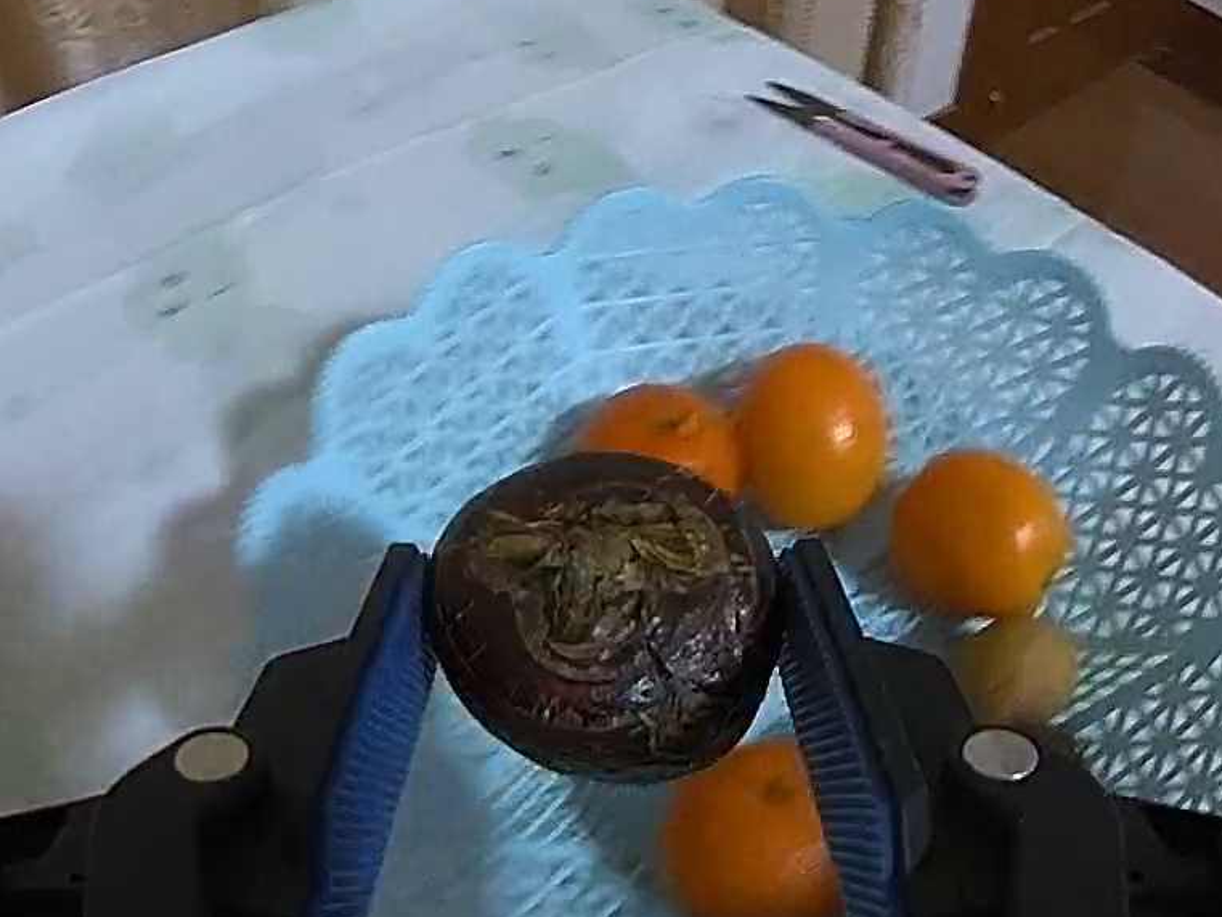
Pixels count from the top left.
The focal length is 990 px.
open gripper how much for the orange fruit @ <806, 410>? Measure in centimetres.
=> ~3.5 centimetres
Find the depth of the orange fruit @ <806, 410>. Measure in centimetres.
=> ~22.1 centimetres
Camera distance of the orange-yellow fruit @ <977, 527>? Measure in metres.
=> ~0.200 metres
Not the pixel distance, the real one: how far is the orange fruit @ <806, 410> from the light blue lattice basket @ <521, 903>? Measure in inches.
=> ~4.8 inches
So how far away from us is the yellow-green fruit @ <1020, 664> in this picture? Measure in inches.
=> ~7.2 inches
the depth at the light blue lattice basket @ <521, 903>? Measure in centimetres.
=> ~15.0 centimetres
